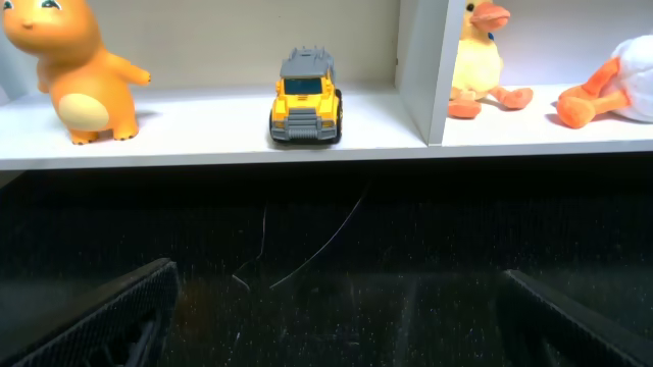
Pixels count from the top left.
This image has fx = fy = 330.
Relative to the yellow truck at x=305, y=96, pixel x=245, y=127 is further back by 5.2 centimetres.
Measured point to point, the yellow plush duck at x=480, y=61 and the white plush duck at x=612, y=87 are 11.7 centimetres apart.
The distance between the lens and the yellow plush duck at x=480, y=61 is 32.8 centimetres.
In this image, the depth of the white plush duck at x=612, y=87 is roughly 30.0 centimetres.
